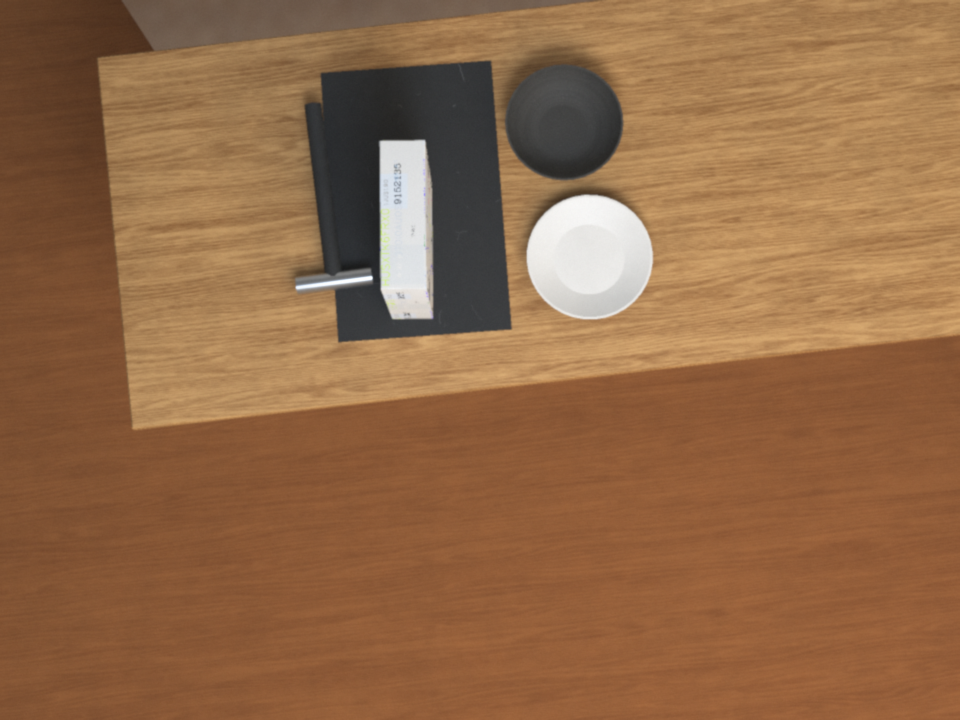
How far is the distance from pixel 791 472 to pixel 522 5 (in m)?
1.006

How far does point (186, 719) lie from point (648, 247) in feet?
4.541

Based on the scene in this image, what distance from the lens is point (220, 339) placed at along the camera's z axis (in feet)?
8.761

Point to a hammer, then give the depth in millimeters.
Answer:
[326,217], 2662 millimeters

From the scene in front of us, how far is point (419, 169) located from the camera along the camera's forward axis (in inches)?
94.39

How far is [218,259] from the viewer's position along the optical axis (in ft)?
8.804

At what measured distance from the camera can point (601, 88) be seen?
105.35 inches

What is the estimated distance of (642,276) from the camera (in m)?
2.657

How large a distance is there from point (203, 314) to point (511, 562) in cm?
101.5

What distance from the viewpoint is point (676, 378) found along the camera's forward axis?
3.498m

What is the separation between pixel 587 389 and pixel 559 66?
0.964 m

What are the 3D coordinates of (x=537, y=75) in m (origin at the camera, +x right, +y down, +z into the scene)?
(0.083, -0.413, 2.671)

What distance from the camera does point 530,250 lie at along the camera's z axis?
2.659 meters

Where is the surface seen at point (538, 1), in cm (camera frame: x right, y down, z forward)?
(10.6, -65.0, 333.6)

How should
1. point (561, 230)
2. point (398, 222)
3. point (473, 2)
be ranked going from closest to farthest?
point (398, 222), point (561, 230), point (473, 2)

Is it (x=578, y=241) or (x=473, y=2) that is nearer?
(x=578, y=241)

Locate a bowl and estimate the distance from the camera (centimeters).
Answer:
[564, 122], 269.9 centimeters

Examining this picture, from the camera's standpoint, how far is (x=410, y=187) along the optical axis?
7.858 ft

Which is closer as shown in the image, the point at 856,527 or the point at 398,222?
the point at 398,222
